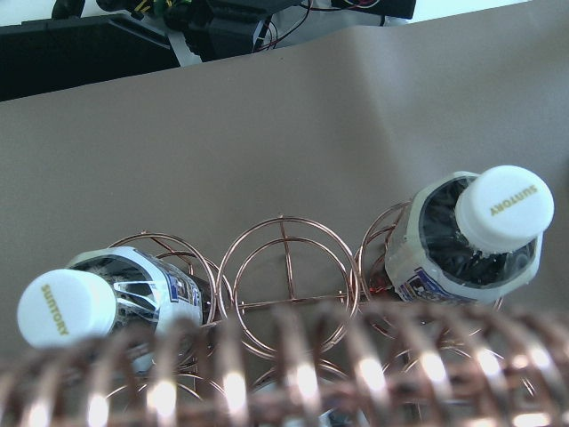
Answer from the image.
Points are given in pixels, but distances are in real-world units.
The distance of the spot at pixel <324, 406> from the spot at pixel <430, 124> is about 12.3 inches.
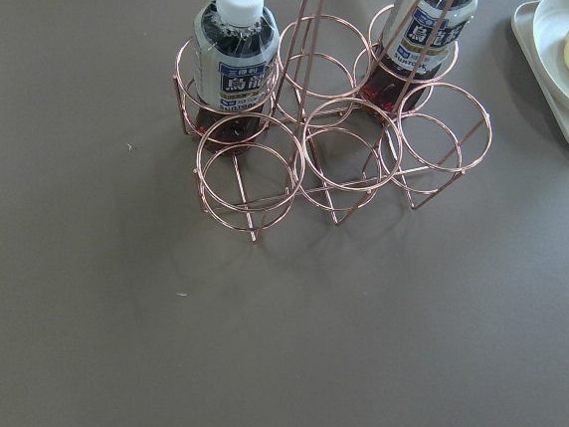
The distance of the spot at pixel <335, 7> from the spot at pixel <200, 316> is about 15.7 inches.
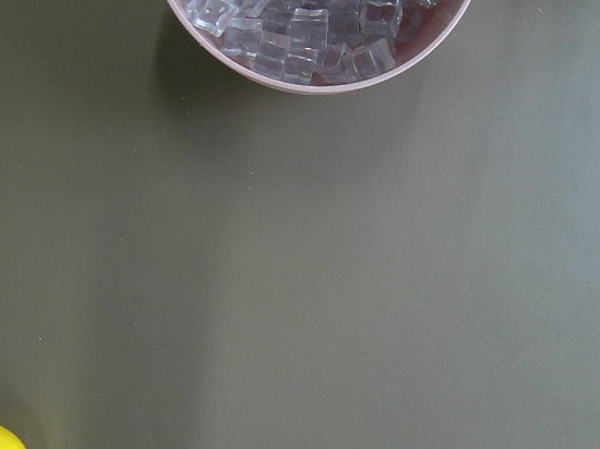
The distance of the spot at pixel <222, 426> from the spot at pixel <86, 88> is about 10.7 inches.
